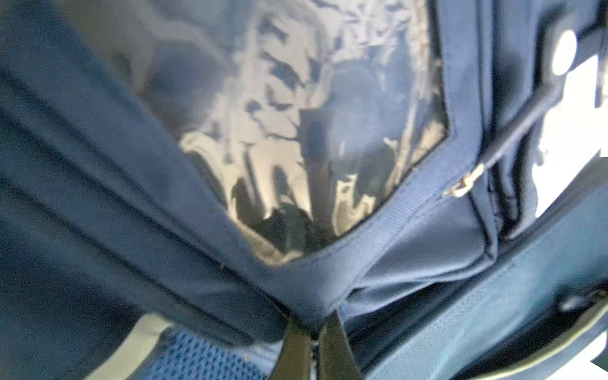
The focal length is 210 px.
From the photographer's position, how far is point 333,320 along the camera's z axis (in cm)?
7.3

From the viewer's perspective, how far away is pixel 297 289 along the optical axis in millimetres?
85

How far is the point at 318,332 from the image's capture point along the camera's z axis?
70 millimetres

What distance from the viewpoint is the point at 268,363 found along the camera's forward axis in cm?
10.7

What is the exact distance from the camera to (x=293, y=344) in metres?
0.064

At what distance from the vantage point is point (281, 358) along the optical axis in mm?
59
